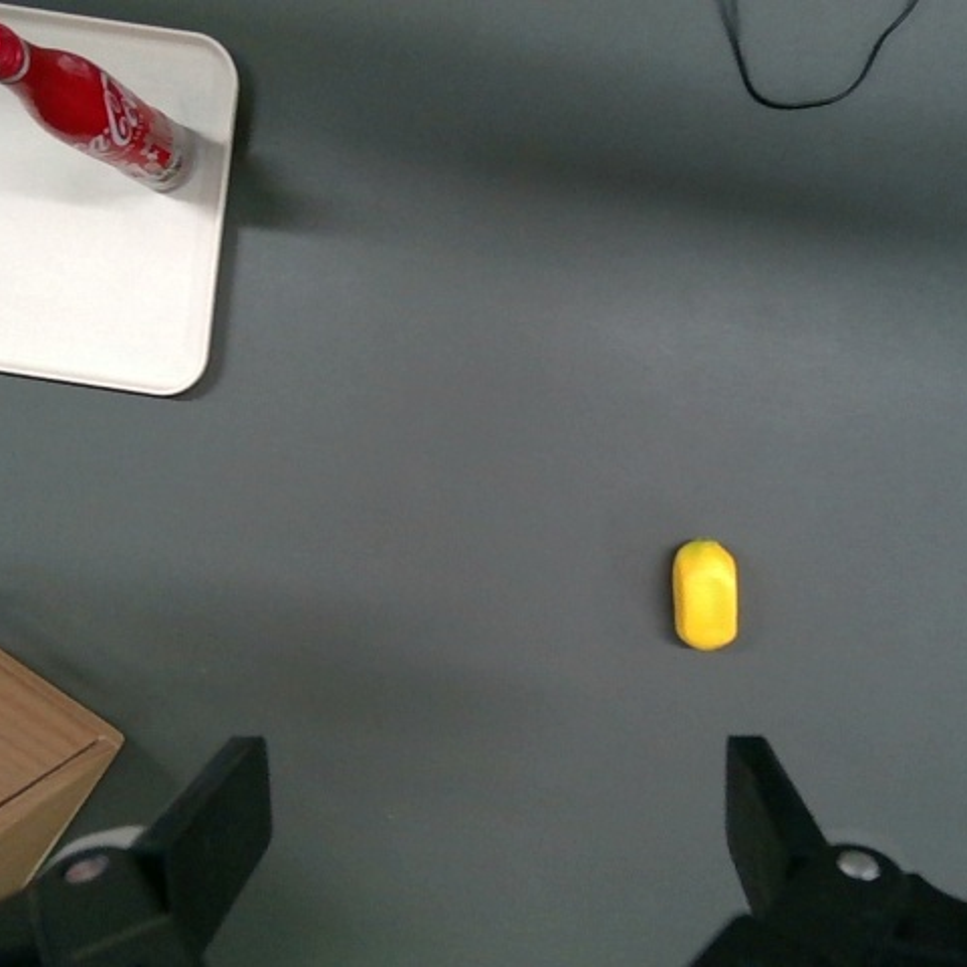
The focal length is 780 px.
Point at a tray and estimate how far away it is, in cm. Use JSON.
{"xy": [25, 264], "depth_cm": 58.8}
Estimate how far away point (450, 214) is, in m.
0.58
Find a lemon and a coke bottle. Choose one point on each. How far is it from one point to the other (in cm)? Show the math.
Lemon: pixel (706, 593), depth ≈ 55.1 cm
Coke bottle: pixel (75, 103), depth ≈ 44.1 cm
Gap in the image plane ≈ 48.5 cm
Depth gap = 55.1 - 44.1 = 11.0 cm
Distance = √(gap in the image plane² + depth gap²) = √(48.5² + 11.0²) = 49.7 cm
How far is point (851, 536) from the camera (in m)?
0.59
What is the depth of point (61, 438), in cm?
59.8
